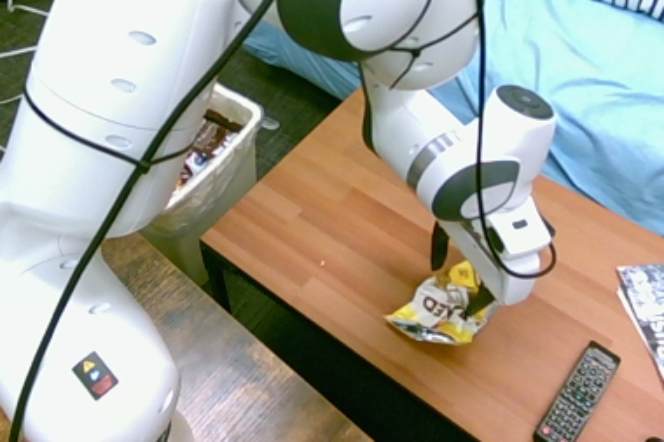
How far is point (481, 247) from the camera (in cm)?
86.8
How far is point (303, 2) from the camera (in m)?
0.389
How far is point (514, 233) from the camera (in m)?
0.805
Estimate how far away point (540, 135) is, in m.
0.751
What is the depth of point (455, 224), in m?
0.916
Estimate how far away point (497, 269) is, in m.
0.845
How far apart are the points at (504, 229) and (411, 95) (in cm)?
19.4
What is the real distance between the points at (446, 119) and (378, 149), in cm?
8.7
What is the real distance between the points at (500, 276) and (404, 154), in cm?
21.4
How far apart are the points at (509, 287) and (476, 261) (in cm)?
6.9
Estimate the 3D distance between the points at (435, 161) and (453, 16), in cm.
24.3
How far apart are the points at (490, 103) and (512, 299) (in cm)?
25.1
